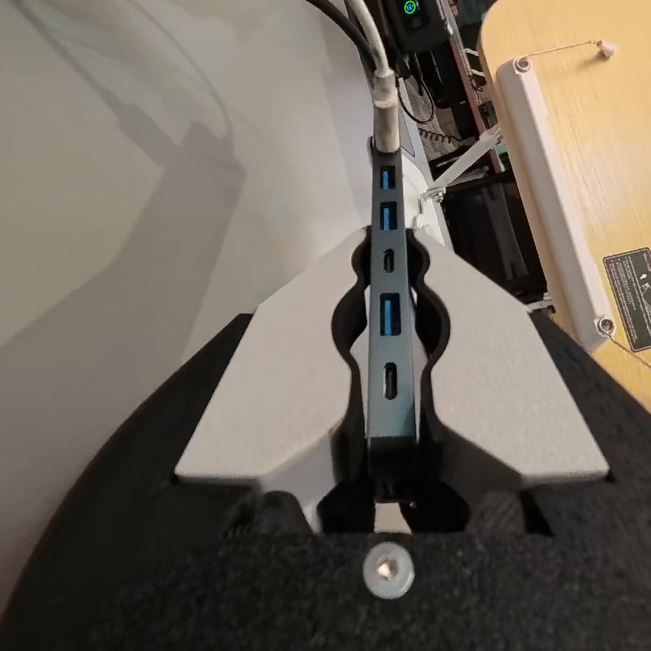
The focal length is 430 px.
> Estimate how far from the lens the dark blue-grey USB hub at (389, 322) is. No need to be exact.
Estimated at 10cm.
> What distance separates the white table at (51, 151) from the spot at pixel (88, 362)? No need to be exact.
They're about 6cm apart.
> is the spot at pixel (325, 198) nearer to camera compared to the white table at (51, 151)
no
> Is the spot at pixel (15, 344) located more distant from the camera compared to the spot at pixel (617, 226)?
no
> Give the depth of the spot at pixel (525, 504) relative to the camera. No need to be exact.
Somewhere near 6cm.
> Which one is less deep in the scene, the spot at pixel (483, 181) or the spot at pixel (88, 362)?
The spot at pixel (88, 362), by the look of it.
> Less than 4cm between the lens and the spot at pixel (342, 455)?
no
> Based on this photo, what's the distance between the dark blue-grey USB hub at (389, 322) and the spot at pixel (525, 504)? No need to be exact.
5cm
